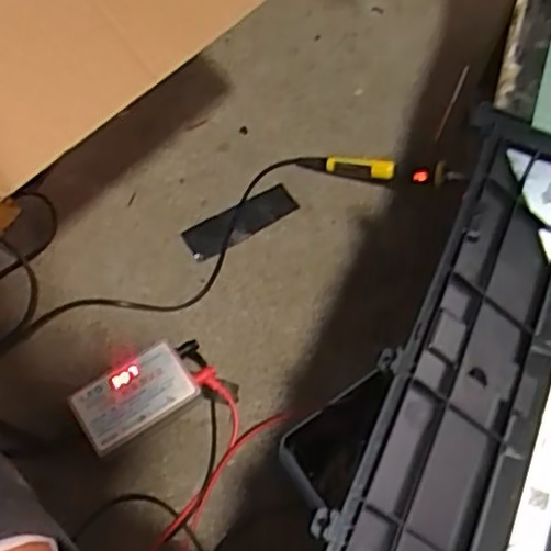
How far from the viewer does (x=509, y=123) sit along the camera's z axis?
379 mm

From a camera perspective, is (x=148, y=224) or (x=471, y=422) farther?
(x=148, y=224)

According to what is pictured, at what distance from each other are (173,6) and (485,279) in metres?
0.270

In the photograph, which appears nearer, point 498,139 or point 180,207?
point 498,139

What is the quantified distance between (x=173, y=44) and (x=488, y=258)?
0.254m

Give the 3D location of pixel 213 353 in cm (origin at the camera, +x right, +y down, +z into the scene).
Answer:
(-5.5, 7.0, 65.5)

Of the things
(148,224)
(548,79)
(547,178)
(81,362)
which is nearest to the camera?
(547,178)

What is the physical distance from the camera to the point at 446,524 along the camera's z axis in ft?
0.997

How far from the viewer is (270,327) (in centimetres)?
67.0

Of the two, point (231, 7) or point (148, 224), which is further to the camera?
point (148, 224)

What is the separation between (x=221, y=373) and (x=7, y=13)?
0.337m

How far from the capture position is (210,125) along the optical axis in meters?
0.767

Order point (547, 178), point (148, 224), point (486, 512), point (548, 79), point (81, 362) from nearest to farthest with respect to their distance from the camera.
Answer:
1. point (486, 512)
2. point (547, 178)
3. point (548, 79)
4. point (81, 362)
5. point (148, 224)

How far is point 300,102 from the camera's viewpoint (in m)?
0.791

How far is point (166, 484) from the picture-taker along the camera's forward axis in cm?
60.2

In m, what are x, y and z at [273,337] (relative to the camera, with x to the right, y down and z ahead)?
(-0.001, 0.057, 0.666)

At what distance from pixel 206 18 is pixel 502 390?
30.1 cm

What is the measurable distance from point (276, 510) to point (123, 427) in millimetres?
138

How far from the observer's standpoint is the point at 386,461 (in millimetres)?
299

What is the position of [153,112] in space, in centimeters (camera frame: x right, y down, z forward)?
(-12.7, -16.9, 75.1)

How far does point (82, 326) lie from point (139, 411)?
111mm

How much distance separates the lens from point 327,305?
0.683m

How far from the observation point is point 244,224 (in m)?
0.709
